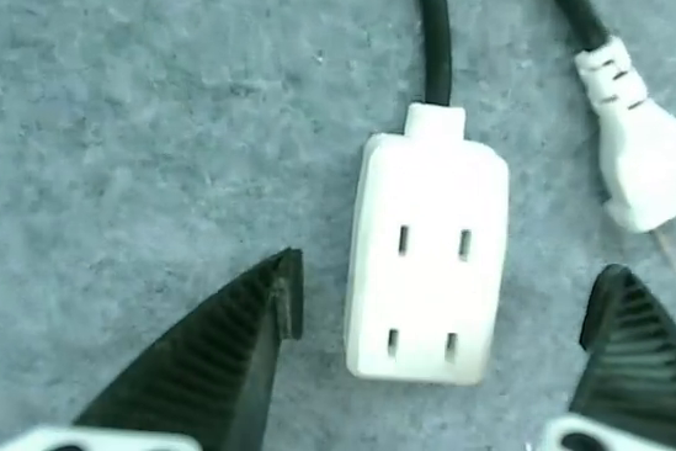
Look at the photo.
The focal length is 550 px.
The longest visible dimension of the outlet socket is 6 centimetres.
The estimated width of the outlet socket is 3 centimetres.
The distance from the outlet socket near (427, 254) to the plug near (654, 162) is 5 centimetres.
